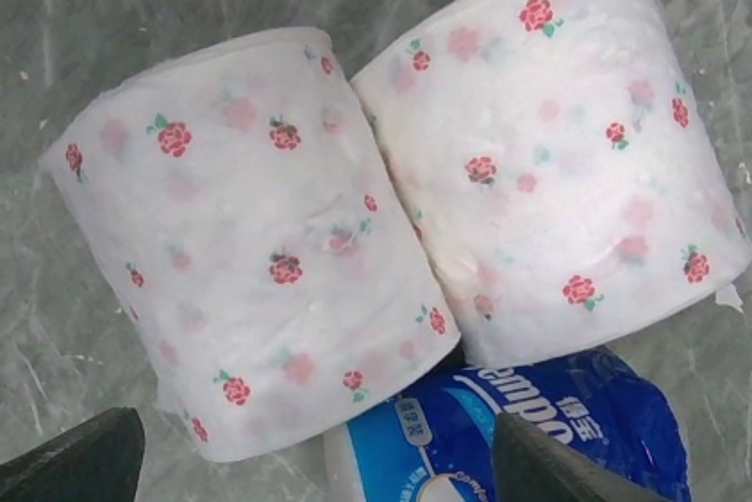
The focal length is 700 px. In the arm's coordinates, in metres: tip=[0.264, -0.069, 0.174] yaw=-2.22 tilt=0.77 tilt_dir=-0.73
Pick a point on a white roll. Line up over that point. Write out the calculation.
White roll: pixel (542, 134)
Going straight down, the gripper lands at: (335, 388)
Error right in the image ~ 0.063 m
Error up in the image ~ 0.076 m
Image right, in the arm's axes = (cos(yaw), sin(yaw)) = (cos(-2.22), sin(-2.22)) = (-0.605, -0.797)
Image up, in the arm's axes = (-sin(yaw), cos(yaw)) = (0.797, -0.605)
Move = error right * image right + error up * image up = 0.063 * (-0.605, -0.797) + 0.076 * (0.797, -0.605) = (0.022, -0.096) m
New position = tip + move = (0.264, -0.069) + (0.022, -0.096) = (0.286, -0.165) m
Distance to move = sqrt(0.022**2 + (-0.096)**2) = 0.098 m
Lined up to begin with (within 0.02 m)? 0.098 >= 0.02, so no
